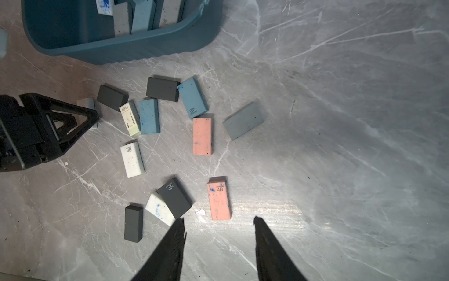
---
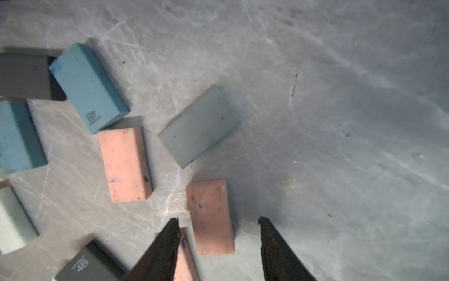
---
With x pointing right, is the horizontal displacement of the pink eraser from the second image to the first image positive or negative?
Positive
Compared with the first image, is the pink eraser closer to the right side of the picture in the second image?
No
